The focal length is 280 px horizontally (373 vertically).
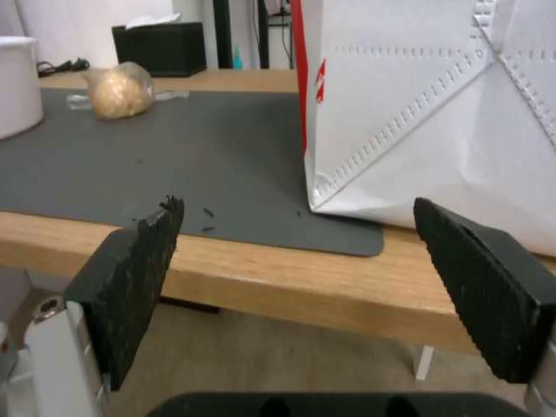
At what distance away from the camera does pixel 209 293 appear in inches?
9.27

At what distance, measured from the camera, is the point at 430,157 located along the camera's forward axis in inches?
7.77

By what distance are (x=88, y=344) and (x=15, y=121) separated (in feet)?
1.672

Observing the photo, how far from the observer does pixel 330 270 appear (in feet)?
0.728

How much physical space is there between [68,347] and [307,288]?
16.5cm

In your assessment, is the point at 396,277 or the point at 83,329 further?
the point at 396,277

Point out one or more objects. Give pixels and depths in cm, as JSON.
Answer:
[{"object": "bag", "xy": [428, 116], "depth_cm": 19.0}]

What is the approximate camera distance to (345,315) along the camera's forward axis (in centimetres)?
21.2

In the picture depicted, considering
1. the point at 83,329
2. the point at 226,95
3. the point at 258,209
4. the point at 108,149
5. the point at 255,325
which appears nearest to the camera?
the point at 83,329

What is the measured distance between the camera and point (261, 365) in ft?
3.876

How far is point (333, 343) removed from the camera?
48.88 inches

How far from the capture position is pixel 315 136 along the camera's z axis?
0.228 meters

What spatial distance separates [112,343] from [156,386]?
125.9 cm

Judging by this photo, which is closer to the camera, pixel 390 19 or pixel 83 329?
pixel 83 329

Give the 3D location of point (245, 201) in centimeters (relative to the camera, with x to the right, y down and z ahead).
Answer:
(-3.5, -0.4, 29.1)

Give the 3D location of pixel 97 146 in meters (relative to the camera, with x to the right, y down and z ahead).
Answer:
(-0.263, -0.066, 0.405)

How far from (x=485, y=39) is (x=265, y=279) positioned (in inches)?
7.30

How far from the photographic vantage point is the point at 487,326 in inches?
3.38
